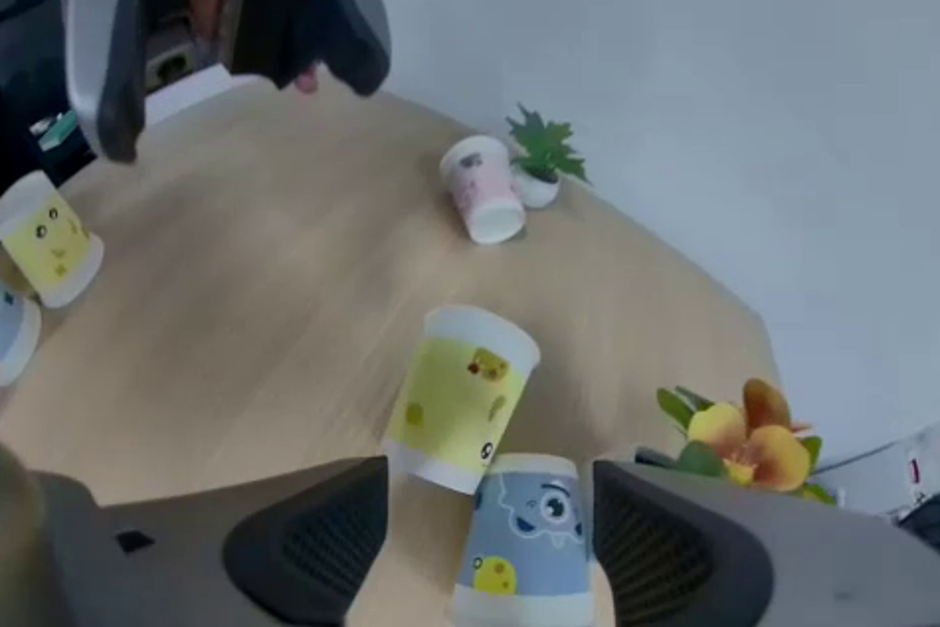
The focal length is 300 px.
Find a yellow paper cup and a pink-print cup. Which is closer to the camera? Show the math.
Yellow paper cup: at (471, 366), depth ≈ 14.6 cm
Pink-print cup: at (475, 177), depth ≈ 25.5 cm
Comparison: 14.6 < 25.5
Closer: yellow paper cup
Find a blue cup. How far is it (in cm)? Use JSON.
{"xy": [523, 580], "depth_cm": 10.1}
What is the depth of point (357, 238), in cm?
24.1
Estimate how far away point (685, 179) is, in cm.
41.5
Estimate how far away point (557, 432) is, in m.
0.213
